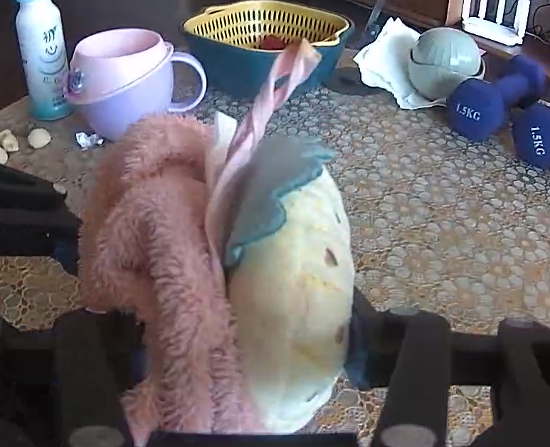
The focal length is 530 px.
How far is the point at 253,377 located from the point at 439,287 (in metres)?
0.296

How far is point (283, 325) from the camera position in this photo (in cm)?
10.0

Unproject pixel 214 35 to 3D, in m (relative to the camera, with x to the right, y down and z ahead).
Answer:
(-0.074, -0.231, 0.623)

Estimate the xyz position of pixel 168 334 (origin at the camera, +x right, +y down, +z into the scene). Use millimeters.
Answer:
(-20, 21, 98)

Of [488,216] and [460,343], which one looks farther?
[488,216]

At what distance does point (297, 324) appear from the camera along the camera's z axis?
10.0cm

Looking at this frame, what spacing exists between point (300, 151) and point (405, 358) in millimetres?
52

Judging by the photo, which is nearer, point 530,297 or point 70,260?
point 70,260

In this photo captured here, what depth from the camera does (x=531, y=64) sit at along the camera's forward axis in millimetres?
570

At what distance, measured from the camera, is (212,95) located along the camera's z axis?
1.957ft

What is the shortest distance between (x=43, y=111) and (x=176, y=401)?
0.524 metres

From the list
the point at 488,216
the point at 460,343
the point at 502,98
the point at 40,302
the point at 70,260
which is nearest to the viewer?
the point at 460,343

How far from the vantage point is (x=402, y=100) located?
0.584 m

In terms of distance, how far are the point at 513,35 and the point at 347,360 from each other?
6.494ft

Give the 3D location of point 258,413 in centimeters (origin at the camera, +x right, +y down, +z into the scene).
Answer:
(-0.3, 3.8, 10.1)

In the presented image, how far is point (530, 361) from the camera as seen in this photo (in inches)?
3.03

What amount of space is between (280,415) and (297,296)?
0.025m

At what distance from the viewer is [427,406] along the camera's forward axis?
6.7 cm

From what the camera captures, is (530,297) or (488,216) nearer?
(530,297)

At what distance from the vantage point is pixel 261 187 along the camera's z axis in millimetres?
107

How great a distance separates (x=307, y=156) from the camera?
0.112m

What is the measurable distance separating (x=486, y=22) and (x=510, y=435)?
205.8 centimetres

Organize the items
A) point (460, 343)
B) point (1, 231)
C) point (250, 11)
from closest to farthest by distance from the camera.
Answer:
point (460, 343) → point (1, 231) → point (250, 11)
